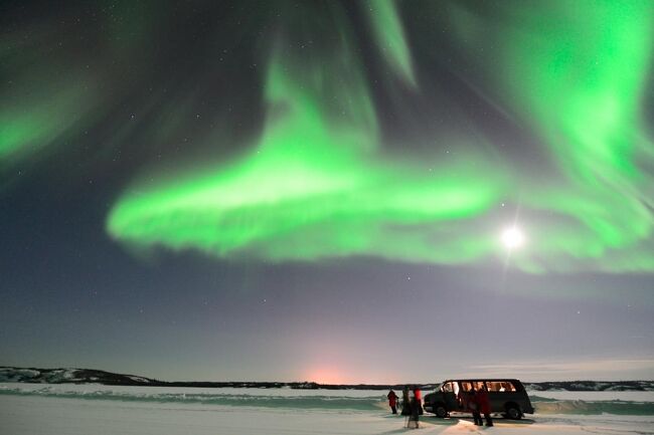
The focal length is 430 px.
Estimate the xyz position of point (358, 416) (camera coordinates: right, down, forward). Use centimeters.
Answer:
(181, 1137, 2475)

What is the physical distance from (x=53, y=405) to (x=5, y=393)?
22248 mm

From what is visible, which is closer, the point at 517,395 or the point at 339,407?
the point at 517,395

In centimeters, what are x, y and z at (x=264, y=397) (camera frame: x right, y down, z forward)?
(-773, 2213, 5328)

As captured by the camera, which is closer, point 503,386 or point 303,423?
point 303,423

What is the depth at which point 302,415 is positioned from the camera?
24641mm

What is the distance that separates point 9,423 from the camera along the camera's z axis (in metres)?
15.9

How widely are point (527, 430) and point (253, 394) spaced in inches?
2167

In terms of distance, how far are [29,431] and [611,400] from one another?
52.8 metres

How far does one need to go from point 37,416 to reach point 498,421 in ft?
73.8

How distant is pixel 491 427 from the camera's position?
64.5 ft

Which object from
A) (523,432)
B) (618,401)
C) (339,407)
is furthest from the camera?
(618,401)

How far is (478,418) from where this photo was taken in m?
20.5

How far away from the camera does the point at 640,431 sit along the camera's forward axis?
18.2 metres

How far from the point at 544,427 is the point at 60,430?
19.7 m

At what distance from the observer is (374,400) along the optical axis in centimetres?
4822

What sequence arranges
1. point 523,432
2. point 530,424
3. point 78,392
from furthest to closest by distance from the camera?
point 78,392 > point 530,424 > point 523,432

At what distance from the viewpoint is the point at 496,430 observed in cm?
1806

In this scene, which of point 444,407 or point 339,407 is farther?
point 339,407

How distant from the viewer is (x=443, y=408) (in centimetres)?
2459

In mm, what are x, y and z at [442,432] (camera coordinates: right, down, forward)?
(4542, 8490, 17094)

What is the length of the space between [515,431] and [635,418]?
13.5 metres

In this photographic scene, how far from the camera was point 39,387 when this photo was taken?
6788 centimetres
